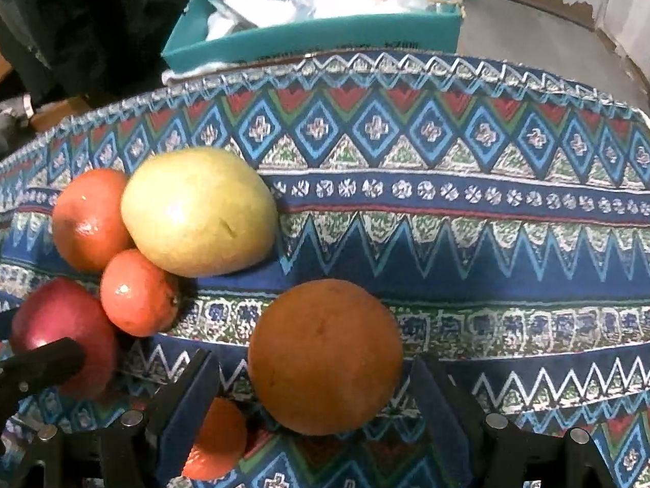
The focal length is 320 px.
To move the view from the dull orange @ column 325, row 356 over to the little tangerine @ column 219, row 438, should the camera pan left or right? left
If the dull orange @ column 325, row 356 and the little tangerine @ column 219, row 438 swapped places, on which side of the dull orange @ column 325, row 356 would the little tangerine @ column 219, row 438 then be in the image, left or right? right
